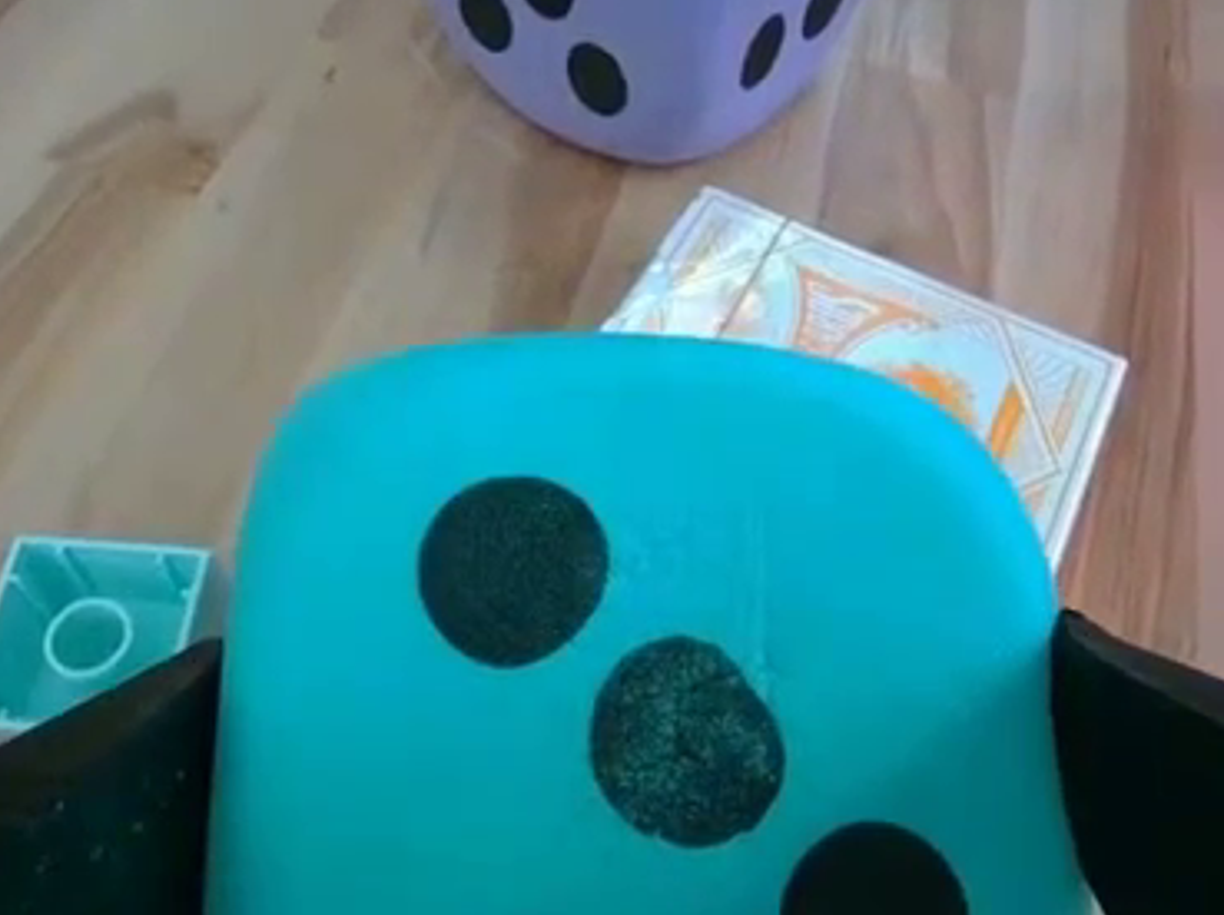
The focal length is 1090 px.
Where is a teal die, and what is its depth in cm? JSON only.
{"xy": [635, 800], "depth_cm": 9.2}
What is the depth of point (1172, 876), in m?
0.086
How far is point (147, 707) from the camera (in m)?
0.088
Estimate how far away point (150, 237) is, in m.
0.179
